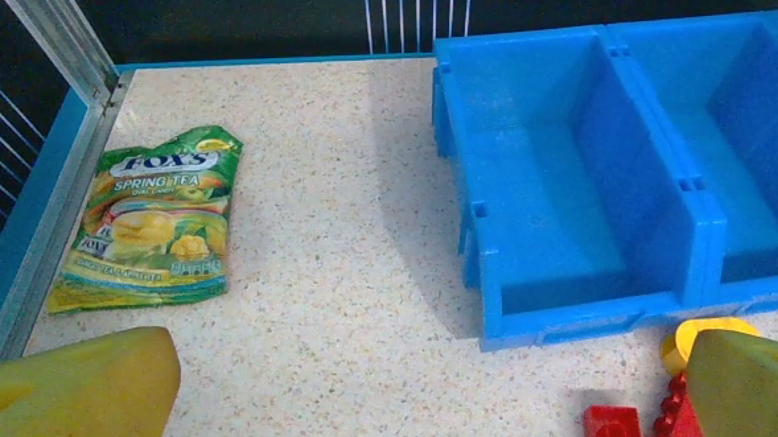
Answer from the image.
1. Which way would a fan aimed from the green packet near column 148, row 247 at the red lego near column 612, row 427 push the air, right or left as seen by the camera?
right
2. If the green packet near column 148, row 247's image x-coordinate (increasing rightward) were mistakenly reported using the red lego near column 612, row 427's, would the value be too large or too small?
too large
